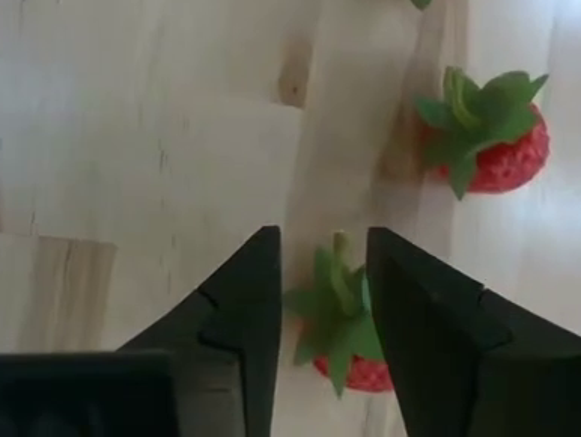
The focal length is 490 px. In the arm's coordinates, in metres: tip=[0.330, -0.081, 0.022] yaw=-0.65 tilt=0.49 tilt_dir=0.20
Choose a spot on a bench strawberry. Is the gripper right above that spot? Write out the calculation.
Bench strawberry: at (340, 338)
Spot straight below the gripper: (288, 230)
Offset right in the image ~ 0.006 m
Offset up in the image ~ -0.024 m
Image right, in the arm's axes = (cos(yaw), sin(yaw)) = (cos(-0.65), sin(-0.65)) = (0.796, -0.605)
Image up, in the arm's axes = (-sin(yaw), cos(yaw)) = (0.605, 0.796)
Move = offset right * image right + offset up * image up = 0.006 * (0.796, -0.605) + (-0.024) * (0.605, 0.796) = (-0.010, -0.023) m
Goal = tip + move = (0.330, -0.081) + (-0.010, -0.023) = (0.320, -0.104) m
Distance to move = sqrt((-0.010)**2 + (-0.023)**2) = 0.025 m
Lined up (within 0.02 m)? 0.025 >= 0.02, so no
